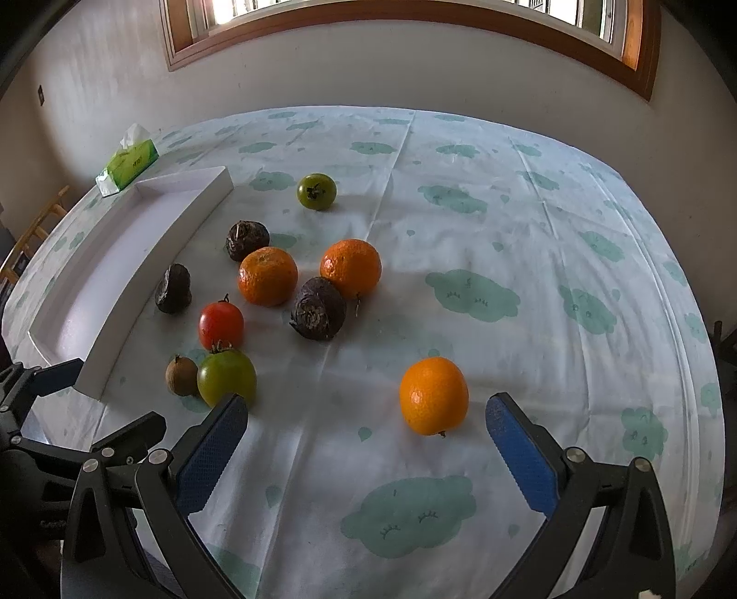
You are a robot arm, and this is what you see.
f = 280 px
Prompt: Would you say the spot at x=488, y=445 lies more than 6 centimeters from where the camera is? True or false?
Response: true

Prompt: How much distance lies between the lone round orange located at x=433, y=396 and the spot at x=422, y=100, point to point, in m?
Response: around 0.764 meters

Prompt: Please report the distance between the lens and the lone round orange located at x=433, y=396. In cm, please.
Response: around 12.6 centimeters

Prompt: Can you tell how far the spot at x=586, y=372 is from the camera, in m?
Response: around 0.155 meters

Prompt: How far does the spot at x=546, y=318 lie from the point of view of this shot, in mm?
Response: around 182 millimeters

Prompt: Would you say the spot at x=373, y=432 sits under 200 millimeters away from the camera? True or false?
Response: true

